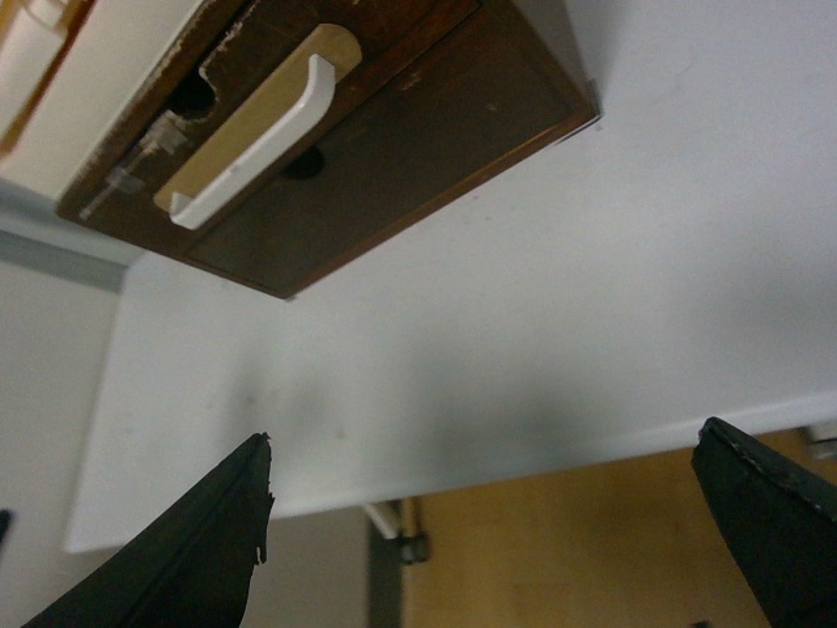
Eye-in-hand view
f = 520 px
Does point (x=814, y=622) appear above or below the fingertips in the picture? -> Below
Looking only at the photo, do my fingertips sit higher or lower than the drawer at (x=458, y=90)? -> Lower
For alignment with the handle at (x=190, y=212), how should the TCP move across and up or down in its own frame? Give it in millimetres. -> Left by 164 millimetres, then down by 43 millimetres
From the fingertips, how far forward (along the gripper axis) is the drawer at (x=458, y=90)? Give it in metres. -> Approximately 0.264 metres
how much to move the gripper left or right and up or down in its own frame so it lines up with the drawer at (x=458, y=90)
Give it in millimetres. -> Right by 15 millimetres, then up by 33 millimetres
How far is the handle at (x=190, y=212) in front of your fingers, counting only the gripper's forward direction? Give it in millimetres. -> Approximately 264 millimetres
